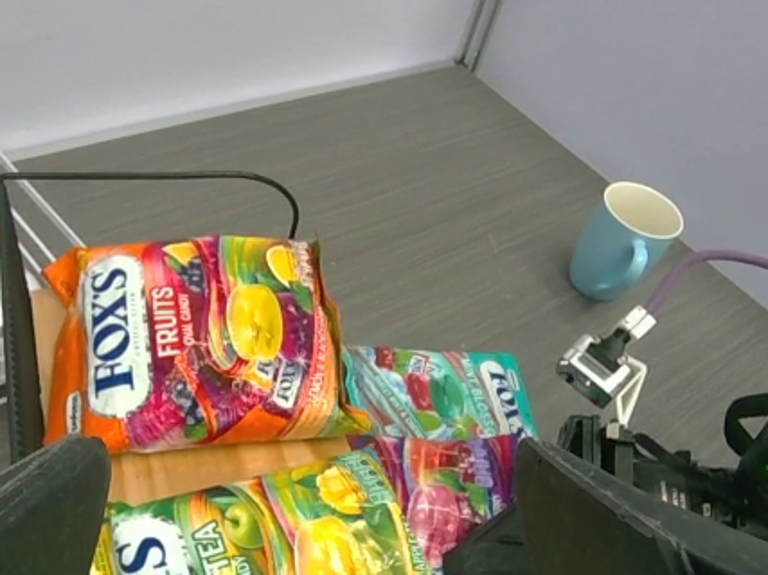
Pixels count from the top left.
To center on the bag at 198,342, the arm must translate left.
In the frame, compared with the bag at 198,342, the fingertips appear lower.
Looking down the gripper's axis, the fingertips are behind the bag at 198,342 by 6.0 inches.
